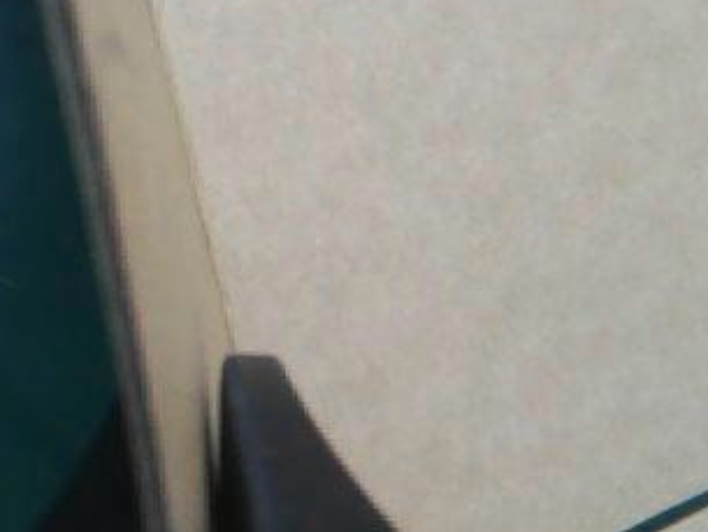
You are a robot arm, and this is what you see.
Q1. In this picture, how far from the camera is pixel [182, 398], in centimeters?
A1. Close to 10.6 centimeters.

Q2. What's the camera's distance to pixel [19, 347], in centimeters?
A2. The depth is 18.2 centimeters.

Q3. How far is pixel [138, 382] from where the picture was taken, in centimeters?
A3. Approximately 10.9 centimeters.

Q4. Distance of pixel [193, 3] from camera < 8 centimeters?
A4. nope

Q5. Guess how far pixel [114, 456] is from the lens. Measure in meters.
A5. 0.095 meters.

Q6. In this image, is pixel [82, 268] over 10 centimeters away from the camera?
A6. yep

